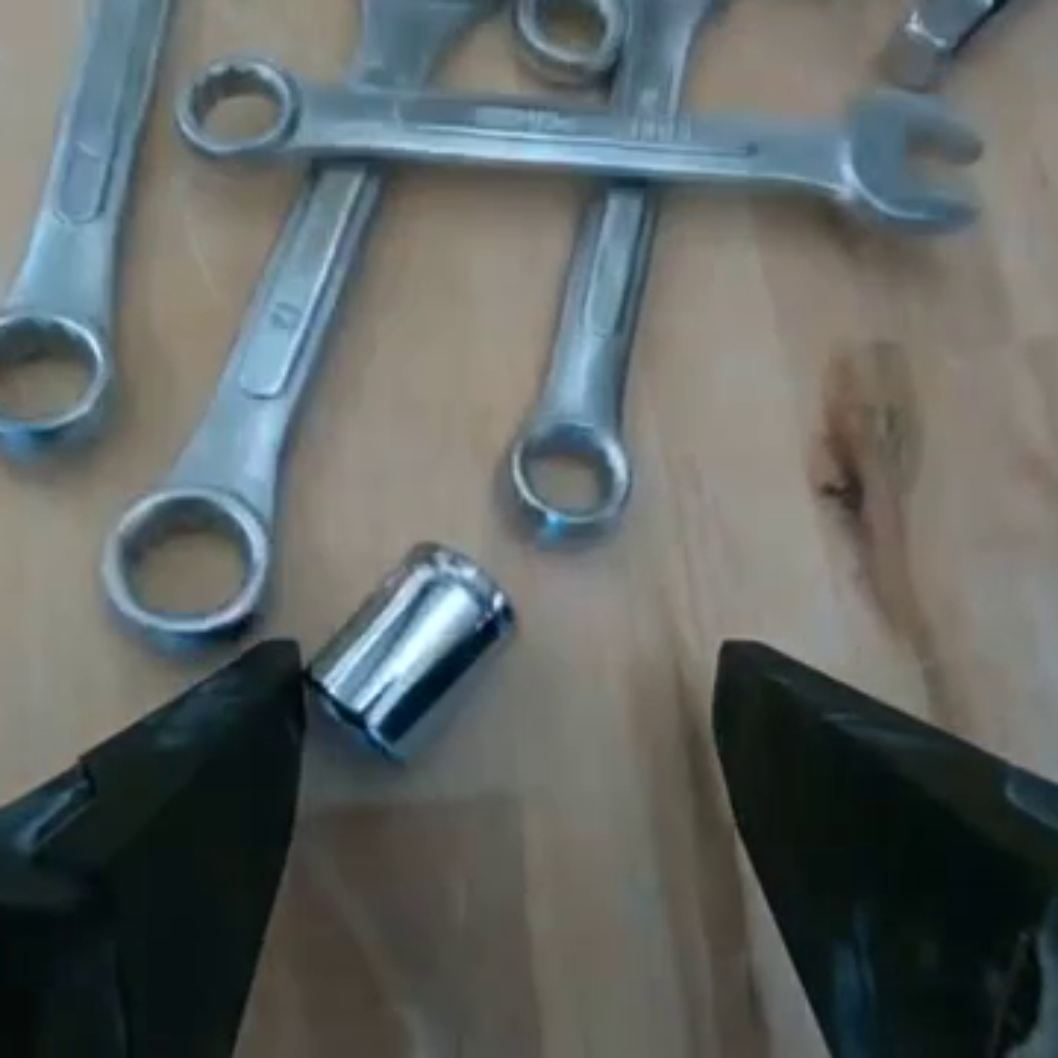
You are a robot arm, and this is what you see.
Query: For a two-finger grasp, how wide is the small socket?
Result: About 0.014 metres, judging by the image.
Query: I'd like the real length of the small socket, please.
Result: It's 0.022 metres long.
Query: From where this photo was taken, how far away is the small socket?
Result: Maybe 0.100 metres.
